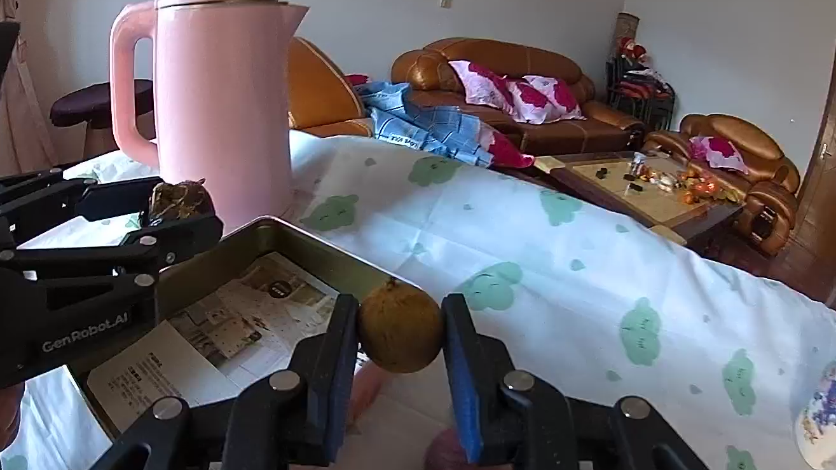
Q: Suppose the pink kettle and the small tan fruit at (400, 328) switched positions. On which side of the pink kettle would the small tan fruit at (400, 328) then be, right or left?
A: Left.
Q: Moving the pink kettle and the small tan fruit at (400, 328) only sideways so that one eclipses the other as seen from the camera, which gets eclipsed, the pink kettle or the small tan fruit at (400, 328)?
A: The pink kettle.
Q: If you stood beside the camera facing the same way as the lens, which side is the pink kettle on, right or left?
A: Left.
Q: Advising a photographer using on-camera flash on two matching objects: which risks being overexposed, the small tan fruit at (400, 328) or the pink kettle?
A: The small tan fruit.
